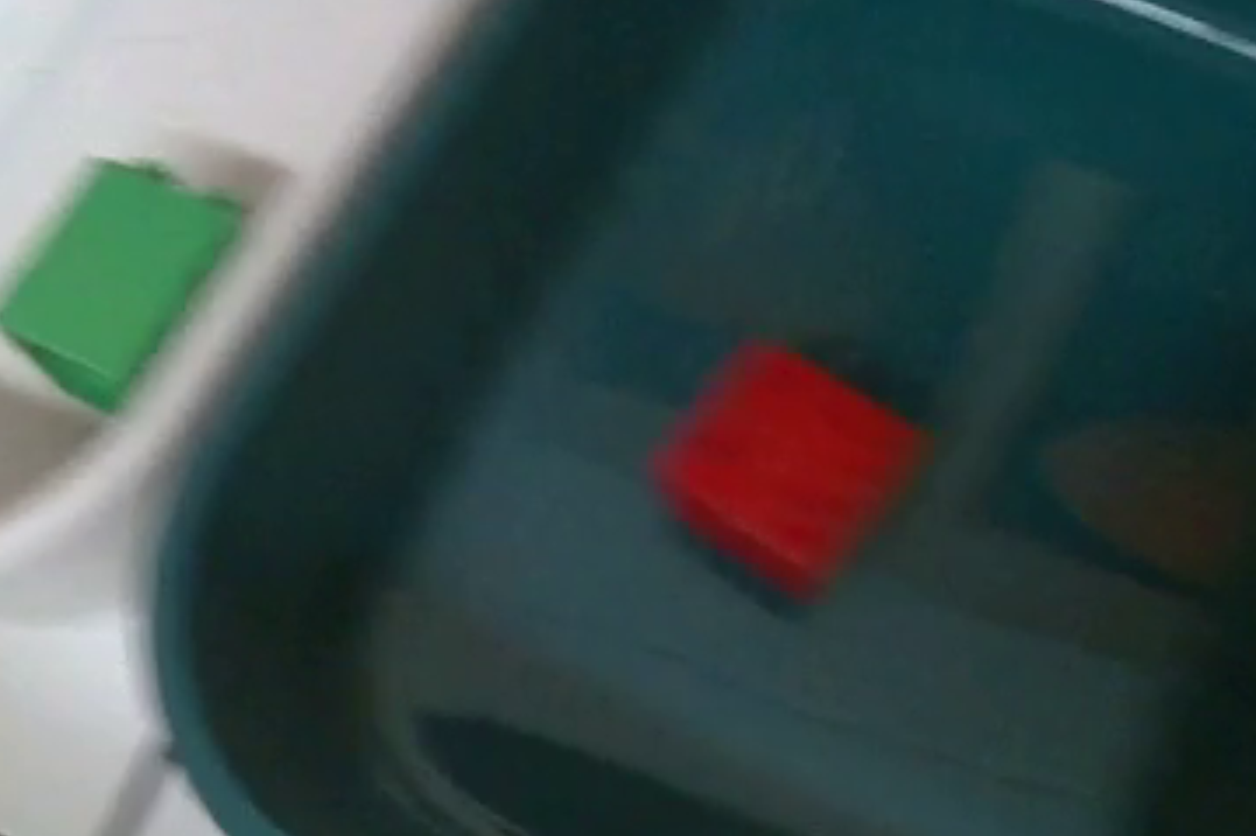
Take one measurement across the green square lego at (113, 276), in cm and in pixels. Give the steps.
True size ≈ 4.2 cm
Edge pixels: (48, 371), (178, 184)
Apparent size = √((178 − 48)² + (371 − 184)²) = 228 px
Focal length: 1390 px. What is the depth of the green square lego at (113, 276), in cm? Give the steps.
Distance = focal length × true size / apparent size = 1390 × 4.2 / 228 = 25.6 cm
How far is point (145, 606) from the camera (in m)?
0.191
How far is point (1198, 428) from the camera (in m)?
0.253
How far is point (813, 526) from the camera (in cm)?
23.5
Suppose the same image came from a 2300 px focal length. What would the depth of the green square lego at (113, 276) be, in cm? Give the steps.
Distance = focal length × true size / apparent size = 2300 × 4.2 / 228 = 42.4 cm
